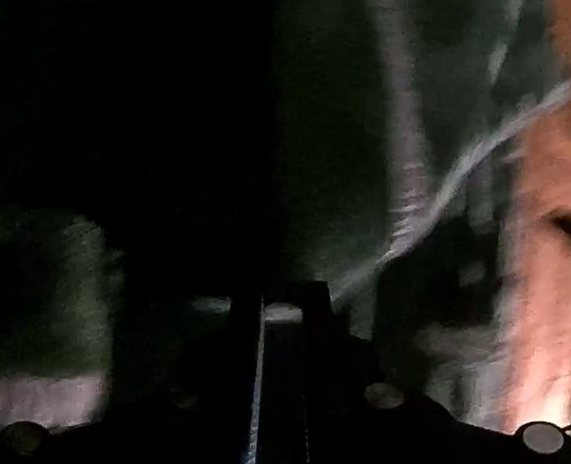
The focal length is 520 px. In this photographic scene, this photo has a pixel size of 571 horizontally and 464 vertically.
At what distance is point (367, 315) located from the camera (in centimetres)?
25.4

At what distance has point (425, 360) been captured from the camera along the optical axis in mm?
297

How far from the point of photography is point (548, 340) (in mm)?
492

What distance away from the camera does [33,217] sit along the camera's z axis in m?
0.14

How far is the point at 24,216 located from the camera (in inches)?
5.26

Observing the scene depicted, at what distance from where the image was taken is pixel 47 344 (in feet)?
0.44

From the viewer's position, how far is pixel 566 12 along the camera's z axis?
473mm

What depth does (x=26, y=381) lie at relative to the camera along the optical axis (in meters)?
0.13
